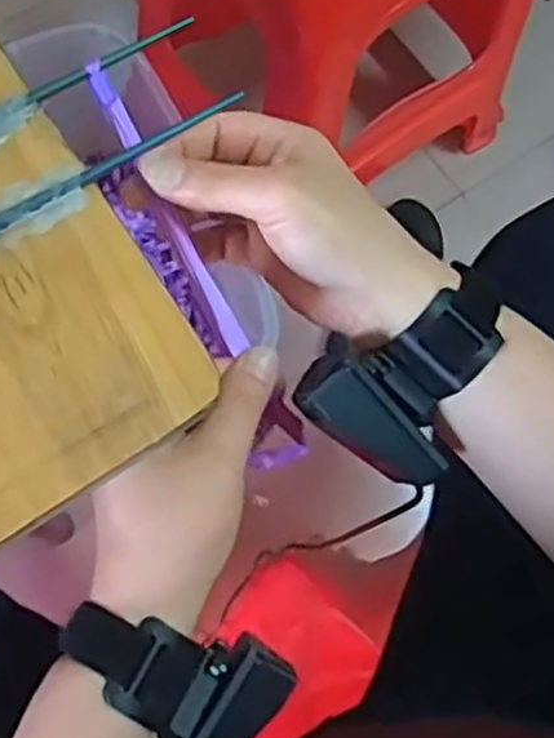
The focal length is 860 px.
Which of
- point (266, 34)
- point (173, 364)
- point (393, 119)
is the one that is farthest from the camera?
point (393, 119)

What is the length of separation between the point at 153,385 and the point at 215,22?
740 millimetres

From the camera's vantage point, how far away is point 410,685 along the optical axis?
527 millimetres

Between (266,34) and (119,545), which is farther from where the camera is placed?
(266,34)

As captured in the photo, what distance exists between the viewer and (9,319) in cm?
35.1

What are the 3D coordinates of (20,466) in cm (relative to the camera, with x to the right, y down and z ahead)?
(-10.1, 3.7, 33.8)

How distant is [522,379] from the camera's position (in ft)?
1.237

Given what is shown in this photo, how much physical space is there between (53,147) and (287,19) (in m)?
0.415

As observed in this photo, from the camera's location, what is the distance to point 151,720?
35.1cm

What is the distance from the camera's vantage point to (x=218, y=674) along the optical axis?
38.2 centimetres

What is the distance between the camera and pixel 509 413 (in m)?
0.385

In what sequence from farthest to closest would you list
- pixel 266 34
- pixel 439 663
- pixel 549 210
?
pixel 266 34 > pixel 549 210 > pixel 439 663

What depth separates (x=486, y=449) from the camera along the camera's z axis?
1.307ft

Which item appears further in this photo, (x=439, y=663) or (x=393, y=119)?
(x=393, y=119)

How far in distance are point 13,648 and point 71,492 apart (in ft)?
0.599

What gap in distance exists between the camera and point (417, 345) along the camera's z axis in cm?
37.4

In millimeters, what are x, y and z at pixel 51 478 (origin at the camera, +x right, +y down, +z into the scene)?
(-88, 41, 335)

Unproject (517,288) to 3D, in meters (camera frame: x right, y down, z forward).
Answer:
(0.177, -0.062, 0.649)

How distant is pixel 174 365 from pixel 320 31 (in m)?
0.485

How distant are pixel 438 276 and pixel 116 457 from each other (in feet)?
0.519

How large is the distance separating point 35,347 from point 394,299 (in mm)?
154

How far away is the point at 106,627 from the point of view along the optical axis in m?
0.353

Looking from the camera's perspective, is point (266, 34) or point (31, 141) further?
point (266, 34)
